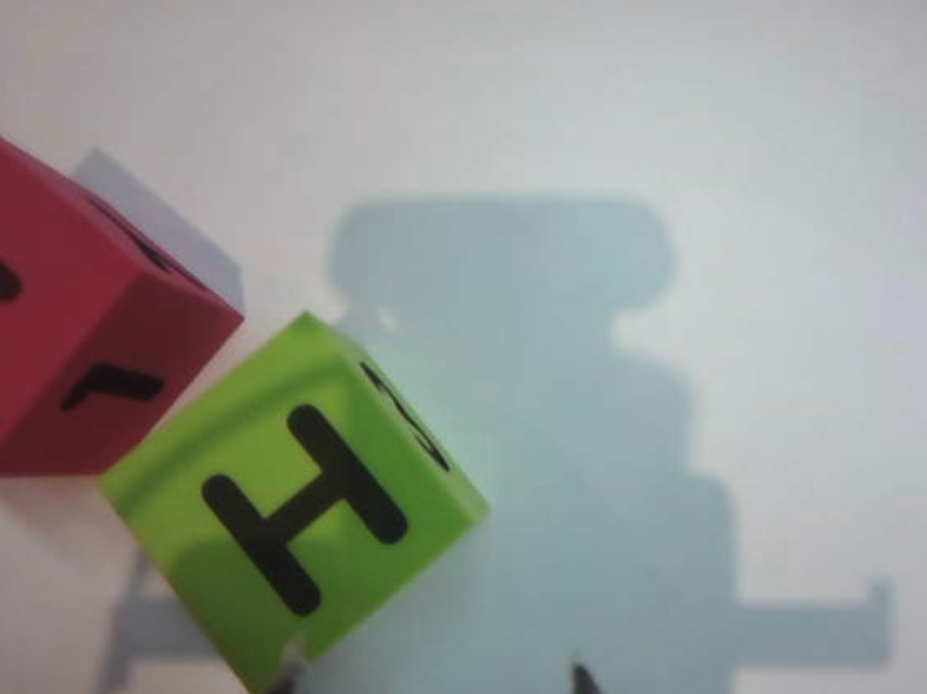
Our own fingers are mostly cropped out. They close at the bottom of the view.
The off-center distance of the green block located at (294, 501) from the gripper centerline is 31 mm left.
Depth-wise, along the approach, the green block located at (294, 501) lies in front of the fingers by 44 mm.
